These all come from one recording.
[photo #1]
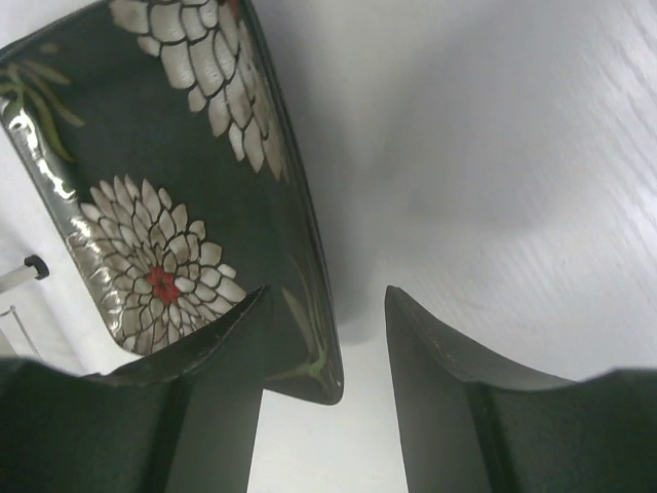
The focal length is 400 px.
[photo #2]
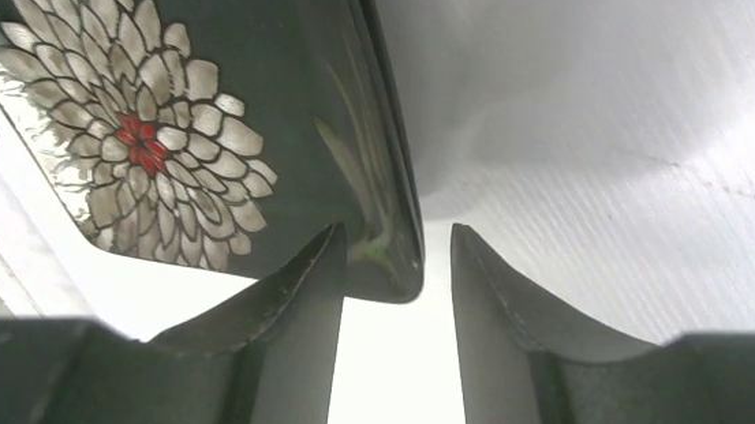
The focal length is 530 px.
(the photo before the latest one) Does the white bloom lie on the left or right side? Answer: left
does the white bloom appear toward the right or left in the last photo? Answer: left
